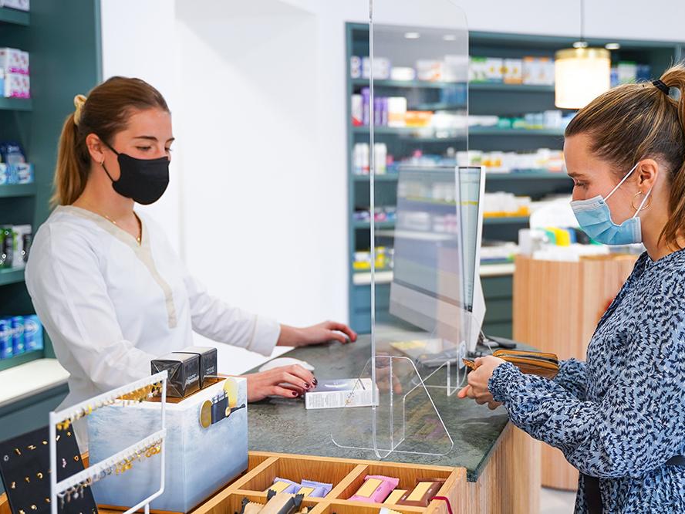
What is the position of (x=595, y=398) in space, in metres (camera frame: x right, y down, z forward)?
(0.49, 0.28, 1.55)

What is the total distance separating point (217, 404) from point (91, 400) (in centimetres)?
35

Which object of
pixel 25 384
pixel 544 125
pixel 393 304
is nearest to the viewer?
pixel 393 304

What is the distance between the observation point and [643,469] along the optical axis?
4.73ft

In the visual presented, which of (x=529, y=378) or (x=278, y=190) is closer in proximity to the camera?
(x=529, y=378)

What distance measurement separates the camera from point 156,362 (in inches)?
62.0

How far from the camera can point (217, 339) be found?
2.90 metres

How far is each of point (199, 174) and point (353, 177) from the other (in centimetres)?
108

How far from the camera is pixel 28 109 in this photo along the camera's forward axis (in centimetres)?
363

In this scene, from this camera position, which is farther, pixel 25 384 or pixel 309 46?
pixel 309 46

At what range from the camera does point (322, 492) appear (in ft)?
5.29

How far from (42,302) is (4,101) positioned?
5.45 feet

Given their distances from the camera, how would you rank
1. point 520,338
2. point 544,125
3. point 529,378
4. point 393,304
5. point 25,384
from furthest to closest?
1. point 544,125
2. point 520,338
3. point 25,384
4. point 393,304
5. point 529,378

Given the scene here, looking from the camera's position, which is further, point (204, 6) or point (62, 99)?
point (204, 6)

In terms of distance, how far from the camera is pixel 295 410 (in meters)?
2.14

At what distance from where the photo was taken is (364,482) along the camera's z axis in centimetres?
164

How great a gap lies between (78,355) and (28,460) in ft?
2.63

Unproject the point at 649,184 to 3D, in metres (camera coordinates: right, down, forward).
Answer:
(0.59, -0.14, 1.54)

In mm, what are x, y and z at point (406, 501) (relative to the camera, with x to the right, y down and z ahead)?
(119, 450, 1493)

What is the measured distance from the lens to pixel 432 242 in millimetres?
2138

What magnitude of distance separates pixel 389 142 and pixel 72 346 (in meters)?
1.08

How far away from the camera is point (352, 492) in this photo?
1.60 metres

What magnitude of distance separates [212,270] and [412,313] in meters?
3.61
